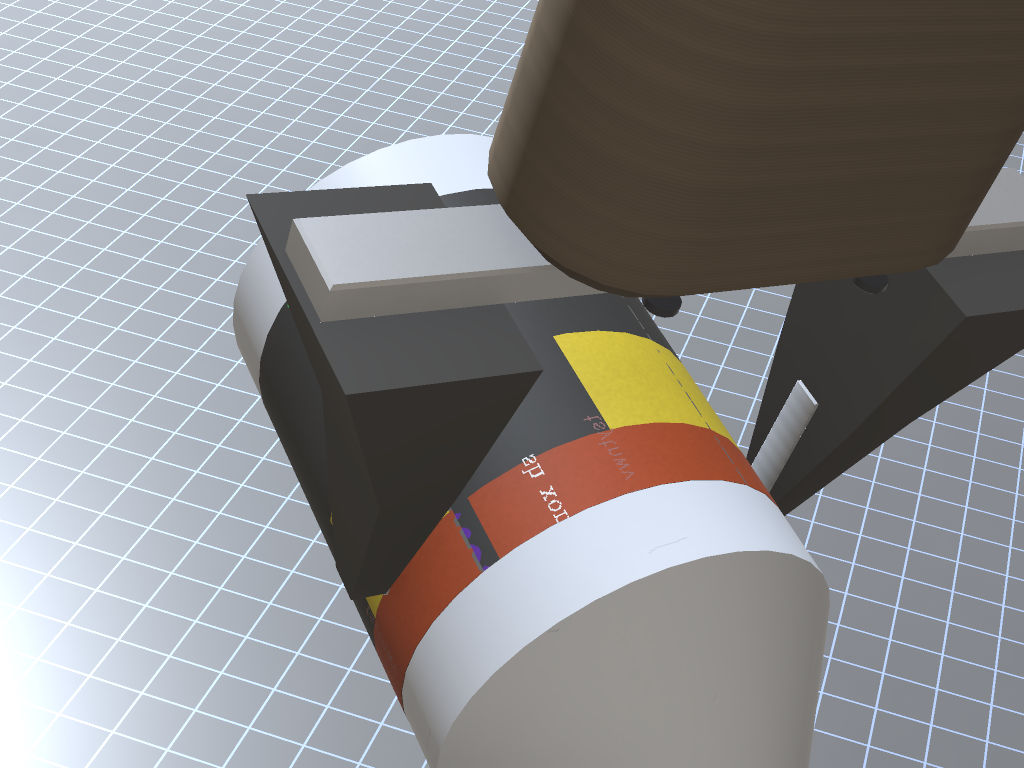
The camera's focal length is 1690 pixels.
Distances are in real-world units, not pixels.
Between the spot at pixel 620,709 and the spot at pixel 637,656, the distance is 0.8 centimetres.
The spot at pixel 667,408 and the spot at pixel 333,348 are 7.7 centimetres apart.
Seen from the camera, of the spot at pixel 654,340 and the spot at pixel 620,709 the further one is the spot at pixel 654,340.
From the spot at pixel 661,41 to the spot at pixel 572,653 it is 9.1 centimetres.
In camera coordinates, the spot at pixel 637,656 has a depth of 23.4 centimetres.
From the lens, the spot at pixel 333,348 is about 19.8 centimetres away.
